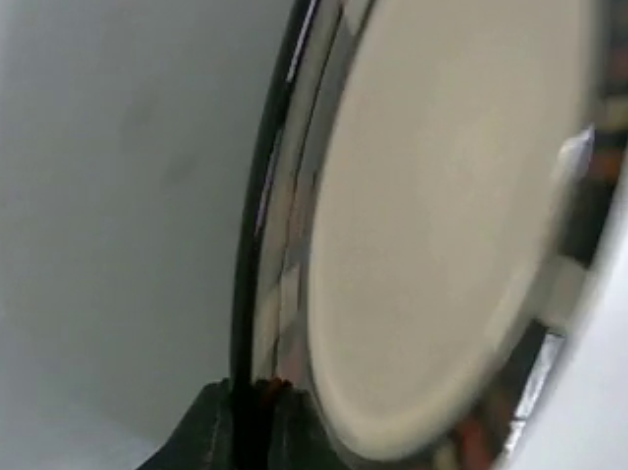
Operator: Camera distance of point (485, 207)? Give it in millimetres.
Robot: roughly 200 mm
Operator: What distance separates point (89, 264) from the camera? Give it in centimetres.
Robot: roughly 19.3 cm
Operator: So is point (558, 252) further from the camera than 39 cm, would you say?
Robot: no
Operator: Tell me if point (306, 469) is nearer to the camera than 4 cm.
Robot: no
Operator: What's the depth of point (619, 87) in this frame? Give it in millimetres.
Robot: roughly 216 mm
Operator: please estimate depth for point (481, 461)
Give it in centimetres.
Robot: roughly 22.0 cm
